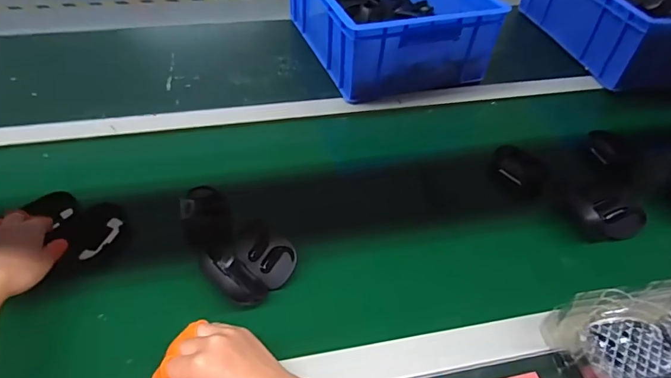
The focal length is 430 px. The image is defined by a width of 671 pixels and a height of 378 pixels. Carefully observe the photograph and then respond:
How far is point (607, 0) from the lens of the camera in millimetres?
832

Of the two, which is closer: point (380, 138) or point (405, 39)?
point (405, 39)

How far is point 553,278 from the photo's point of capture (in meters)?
0.680

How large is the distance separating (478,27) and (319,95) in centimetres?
29.9

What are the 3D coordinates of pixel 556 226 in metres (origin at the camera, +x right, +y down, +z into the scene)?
(0.328, 0.054, 0.662)

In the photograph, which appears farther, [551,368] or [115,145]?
[115,145]

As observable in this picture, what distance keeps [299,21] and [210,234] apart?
58.7cm

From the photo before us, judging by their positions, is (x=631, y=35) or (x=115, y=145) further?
(x=631, y=35)

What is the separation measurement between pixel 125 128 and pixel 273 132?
0.247 meters

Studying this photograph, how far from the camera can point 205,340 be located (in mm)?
385

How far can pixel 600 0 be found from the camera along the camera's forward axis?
0.844 m

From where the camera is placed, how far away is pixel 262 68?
84.4 cm

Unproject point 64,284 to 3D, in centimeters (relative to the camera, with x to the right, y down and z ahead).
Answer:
(-31.1, 10.8, 48.9)

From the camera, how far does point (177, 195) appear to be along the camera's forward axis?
0.577 metres

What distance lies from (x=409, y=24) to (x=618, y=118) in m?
0.490

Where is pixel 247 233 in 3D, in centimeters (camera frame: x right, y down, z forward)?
(-11.6, 5.7, 56.3)

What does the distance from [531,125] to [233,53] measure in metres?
0.617

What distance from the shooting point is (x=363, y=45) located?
2.257ft

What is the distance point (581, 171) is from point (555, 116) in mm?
234

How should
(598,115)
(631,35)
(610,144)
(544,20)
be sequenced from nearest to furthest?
1. (610,144)
2. (631,35)
3. (598,115)
4. (544,20)

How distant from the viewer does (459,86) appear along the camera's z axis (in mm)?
824

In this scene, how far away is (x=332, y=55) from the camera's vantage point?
79.4 centimetres

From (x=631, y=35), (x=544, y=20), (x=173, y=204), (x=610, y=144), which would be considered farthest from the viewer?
(x=544, y=20)
